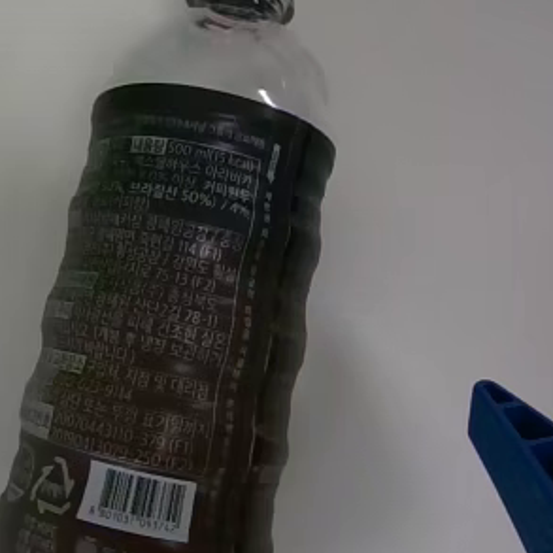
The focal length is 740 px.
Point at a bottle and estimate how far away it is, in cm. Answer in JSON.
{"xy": [155, 416], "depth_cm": 16.1}
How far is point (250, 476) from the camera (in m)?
0.165
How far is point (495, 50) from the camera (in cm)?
23.8
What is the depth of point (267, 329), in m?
0.173
